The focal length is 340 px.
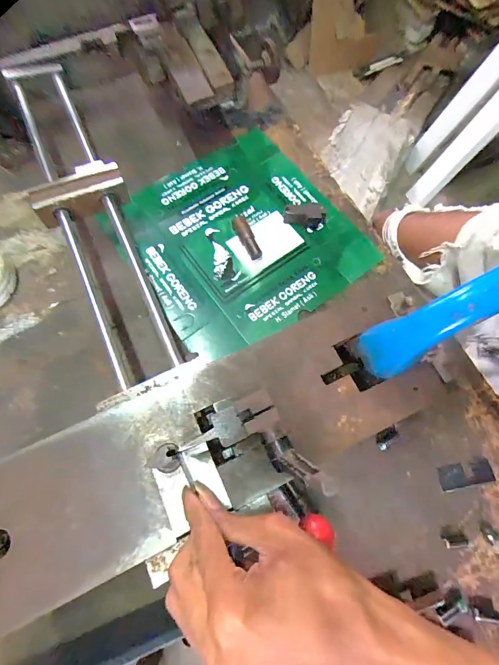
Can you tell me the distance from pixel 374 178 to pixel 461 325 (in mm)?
1250

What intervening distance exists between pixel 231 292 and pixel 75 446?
252 millimetres

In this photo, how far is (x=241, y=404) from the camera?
242 mm

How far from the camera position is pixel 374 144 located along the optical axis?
141.0 centimetres

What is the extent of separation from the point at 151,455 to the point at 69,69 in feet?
1.662

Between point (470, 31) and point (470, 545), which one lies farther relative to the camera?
point (470, 31)

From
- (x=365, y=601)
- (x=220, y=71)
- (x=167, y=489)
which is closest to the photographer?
(x=365, y=601)

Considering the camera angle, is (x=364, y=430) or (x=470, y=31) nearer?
(x=364, y=430)

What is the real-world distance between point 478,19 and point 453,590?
200.1 centimetres

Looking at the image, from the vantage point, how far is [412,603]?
1.149 ft

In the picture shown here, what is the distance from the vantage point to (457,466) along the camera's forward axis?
39.8 cm

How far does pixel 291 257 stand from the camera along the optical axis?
1.527 ft

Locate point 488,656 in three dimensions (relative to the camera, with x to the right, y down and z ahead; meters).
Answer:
(0.122, 0.165, 0.185)

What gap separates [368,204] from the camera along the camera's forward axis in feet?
4.356

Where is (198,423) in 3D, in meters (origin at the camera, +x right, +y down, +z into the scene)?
(-0.041, 0.073, 0.277)

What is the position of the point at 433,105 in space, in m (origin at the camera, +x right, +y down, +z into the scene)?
(0.833, -1.033, 1.542)

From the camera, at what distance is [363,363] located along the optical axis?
12.18 inches

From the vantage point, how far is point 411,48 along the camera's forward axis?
1.611 metres

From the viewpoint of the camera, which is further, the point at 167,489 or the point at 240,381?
the point at 240,381

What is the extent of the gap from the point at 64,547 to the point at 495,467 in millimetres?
435

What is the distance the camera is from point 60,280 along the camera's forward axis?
43.3 cm

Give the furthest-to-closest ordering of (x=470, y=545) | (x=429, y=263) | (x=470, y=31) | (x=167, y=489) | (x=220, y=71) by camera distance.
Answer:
(x=470, y=31), (x=429, y=263), (x=220, y=71), (x=470, y=545), (x=167, y=489)

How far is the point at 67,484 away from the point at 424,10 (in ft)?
7.501
